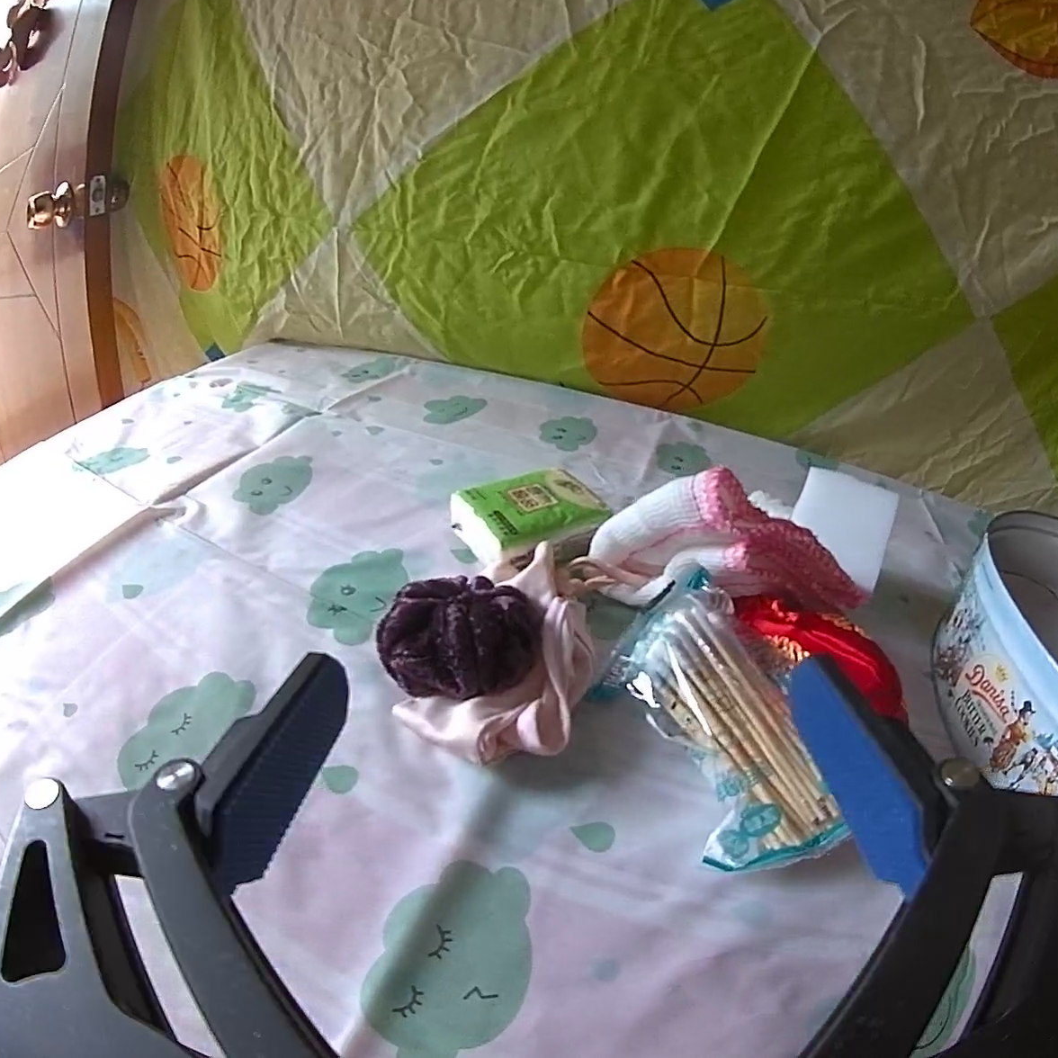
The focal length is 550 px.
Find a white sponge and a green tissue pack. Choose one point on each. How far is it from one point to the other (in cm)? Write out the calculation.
White sponge: at (848, 533), depth ≈ 24.9 cm
Green tissue pack: at (529, 506), depth ≈ 27.1 cm
Gap in the image plane ≈ 16.0 cm
Depth gap = 27.1 − 24.9 = 2.2 cm
Straight-line distance = √(gap in the image plane² + depth gap²) = √(16.0² + 2.2²) = 16.2 cm
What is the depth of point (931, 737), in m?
0.197
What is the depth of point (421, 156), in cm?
38.8
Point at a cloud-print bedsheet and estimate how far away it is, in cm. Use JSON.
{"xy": [133, 591], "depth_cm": 20.6}
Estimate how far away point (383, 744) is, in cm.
17.3
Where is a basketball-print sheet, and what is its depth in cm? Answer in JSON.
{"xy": [673, 204], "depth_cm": 36.3}
